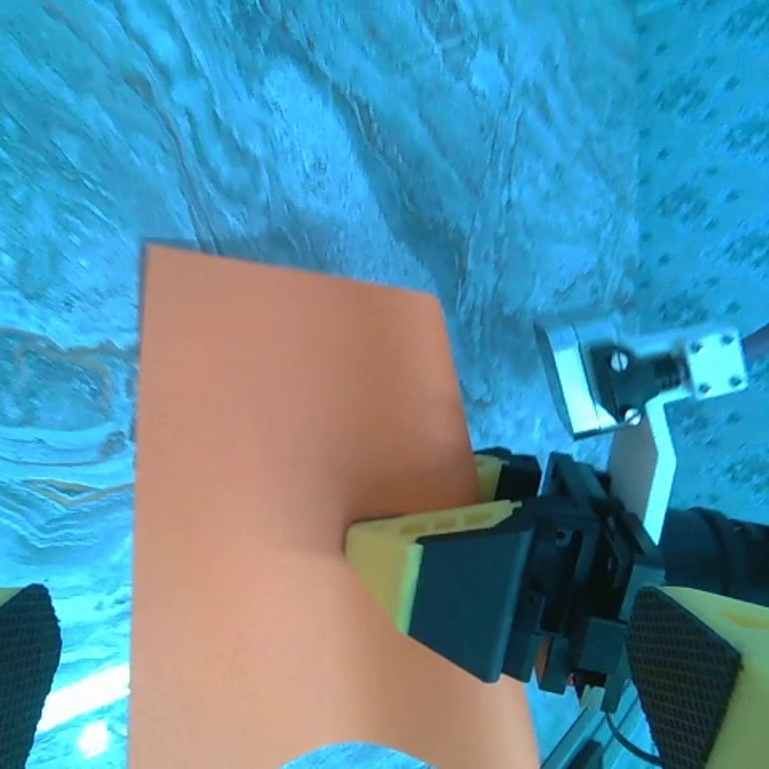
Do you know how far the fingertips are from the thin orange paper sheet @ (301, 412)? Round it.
0.15 m
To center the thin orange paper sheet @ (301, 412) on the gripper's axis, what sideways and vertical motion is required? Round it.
0.01 m to the left and 0.04 m down
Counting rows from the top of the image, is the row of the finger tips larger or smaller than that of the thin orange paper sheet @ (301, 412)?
larger
